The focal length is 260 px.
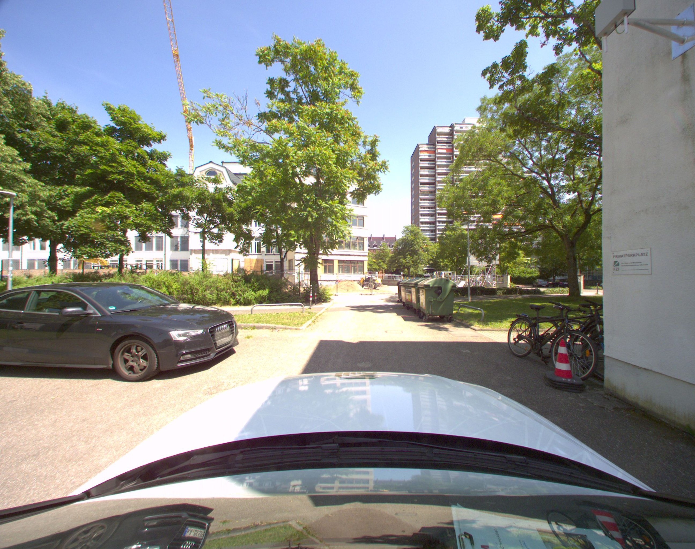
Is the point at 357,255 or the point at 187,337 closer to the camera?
the point at 187,337

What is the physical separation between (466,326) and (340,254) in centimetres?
3765

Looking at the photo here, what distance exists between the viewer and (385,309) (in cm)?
1245

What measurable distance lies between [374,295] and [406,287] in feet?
41.0

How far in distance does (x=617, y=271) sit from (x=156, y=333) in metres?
6.08

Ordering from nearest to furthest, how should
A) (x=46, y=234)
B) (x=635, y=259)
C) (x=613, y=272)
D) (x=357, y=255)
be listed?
(x=635, y=259)
(x=613, y=272)
(x=46, y=234)
(x=357, y=255)

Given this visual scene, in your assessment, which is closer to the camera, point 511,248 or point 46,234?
point 46,234

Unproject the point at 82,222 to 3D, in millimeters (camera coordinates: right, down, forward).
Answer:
(-11834, -2178, 11400)

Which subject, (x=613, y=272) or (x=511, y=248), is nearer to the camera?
(x=613, y=272)

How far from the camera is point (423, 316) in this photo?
9891 mm

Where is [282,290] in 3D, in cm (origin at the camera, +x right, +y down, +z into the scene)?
(-385, 96, 1432)

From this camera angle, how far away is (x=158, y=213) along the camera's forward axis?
12911mm

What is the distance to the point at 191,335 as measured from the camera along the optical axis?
3907mm

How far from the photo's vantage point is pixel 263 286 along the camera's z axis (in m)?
13.8

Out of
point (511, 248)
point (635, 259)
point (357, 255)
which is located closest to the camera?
point (635, 259)

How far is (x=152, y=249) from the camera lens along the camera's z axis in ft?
155

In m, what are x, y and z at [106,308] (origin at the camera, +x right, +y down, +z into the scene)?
(-3.72, 0.53, 3.94)

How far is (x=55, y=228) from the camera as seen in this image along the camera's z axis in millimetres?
12524

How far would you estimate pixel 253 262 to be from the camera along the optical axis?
4676 cm

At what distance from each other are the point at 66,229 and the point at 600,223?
19555 millimetres

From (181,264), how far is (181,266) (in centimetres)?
36

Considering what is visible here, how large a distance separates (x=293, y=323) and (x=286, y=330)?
796mm

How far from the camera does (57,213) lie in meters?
13.1
